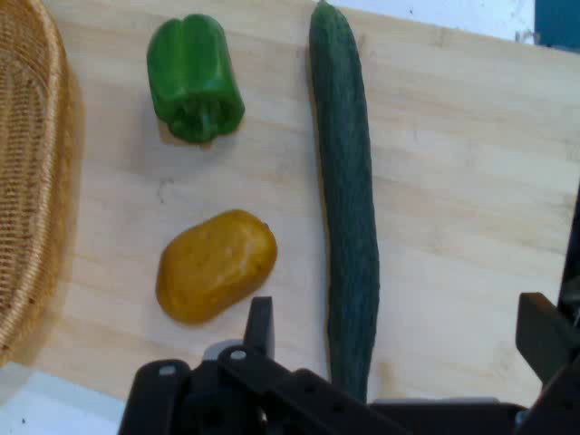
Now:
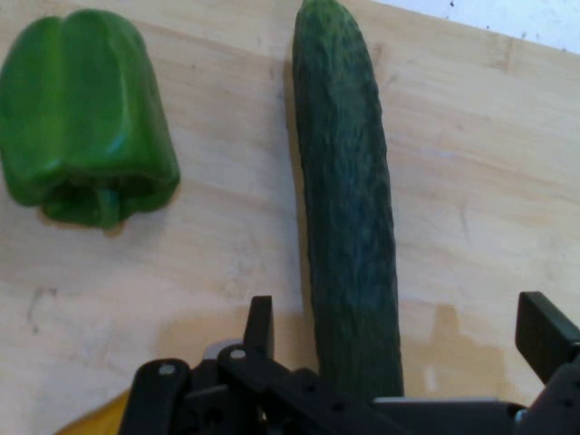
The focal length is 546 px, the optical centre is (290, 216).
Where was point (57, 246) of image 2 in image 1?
[173, 155]
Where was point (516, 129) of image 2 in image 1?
[447, 80]
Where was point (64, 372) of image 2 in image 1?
[179, 223]
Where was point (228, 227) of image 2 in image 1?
[273, 143]
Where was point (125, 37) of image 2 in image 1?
[216, 29]
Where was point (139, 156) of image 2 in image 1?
[225, 88]
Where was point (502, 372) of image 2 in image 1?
[437, 217]
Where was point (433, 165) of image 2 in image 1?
[396, 103]
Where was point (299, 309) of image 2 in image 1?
[315, 187]
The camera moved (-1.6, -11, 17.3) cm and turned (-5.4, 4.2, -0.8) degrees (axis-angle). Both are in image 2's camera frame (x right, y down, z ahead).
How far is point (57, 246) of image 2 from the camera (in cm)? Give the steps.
Same point in image 1: (173, 155)
Lens distortion: small
With the camera's turn undone = (173, 155) rotated by (5.4, -4.2, 0.8) degrees = (129, 99)
Shift in y = 99 − 246 = -147 px
Pixels from centre = 99 − 216 = -117 px
Depth = (focal length × move down − pixels from centre × move ahead) ÷ shift = (546 × (-11) − (-117) × 17.3) ÷ (-147) = (-6006 − (-2024.1)) ÷ (-147) = -3981.9 ÷ (-147) = 27.1 cm
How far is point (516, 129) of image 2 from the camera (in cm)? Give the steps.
Same point in image 1: (447, 80)
Lens distortion: small
With the camera's turn undone = (447, 80) rotated by (5.4, -4.2, 0.8) degrees = (410, 29)
Shift in x = 410 − 516 = -106 px
Pixels from centre = 410 − 290 = 120 px
Depth = (focal length × move right − pixels from centre × move ahead) ÷ shift = (546 × (-1.6) − 120 × 17.3) ÷ (-106) = (-873.6 − 2076) ÷ (-106) = -2949.6 ÷ (-106) = 27.8 cm
